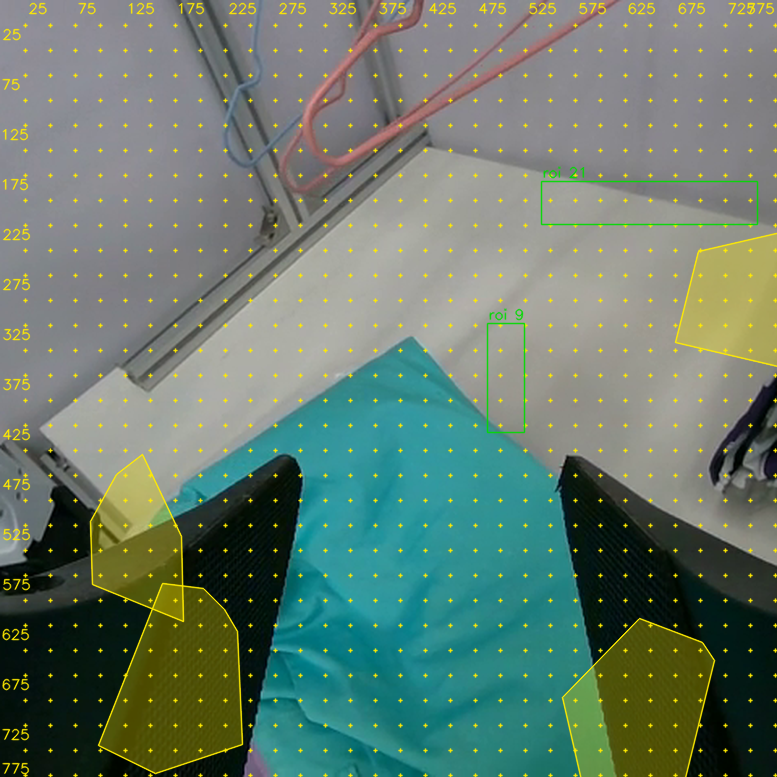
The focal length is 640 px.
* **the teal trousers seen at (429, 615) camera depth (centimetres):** 38.5
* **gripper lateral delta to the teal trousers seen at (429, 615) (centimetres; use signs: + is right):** -0.4
